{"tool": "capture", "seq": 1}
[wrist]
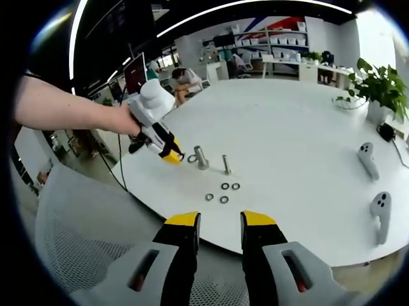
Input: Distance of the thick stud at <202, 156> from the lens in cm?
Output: 35.3
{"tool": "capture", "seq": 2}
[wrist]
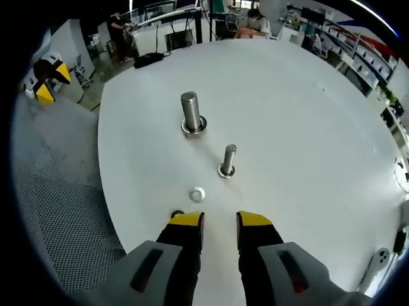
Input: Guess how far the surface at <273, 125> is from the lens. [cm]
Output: 21.3
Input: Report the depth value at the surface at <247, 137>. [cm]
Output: 20.0
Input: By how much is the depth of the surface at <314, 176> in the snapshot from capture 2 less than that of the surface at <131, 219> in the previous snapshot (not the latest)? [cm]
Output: 11.8
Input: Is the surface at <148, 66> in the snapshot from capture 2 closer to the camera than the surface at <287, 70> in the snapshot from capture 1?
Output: Yes
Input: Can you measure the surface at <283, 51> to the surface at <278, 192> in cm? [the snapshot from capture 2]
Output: 69.0
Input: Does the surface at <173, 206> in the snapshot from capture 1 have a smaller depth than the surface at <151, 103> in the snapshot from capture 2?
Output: No
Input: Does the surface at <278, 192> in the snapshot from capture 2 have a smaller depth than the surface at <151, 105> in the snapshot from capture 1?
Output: Yes
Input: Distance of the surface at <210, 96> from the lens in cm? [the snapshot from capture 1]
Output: 85.1
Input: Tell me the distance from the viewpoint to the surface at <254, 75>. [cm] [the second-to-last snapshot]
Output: 403.5
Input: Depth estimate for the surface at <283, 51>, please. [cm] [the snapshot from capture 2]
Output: 46.4
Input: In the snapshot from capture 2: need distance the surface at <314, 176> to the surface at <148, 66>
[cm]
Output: 53.5
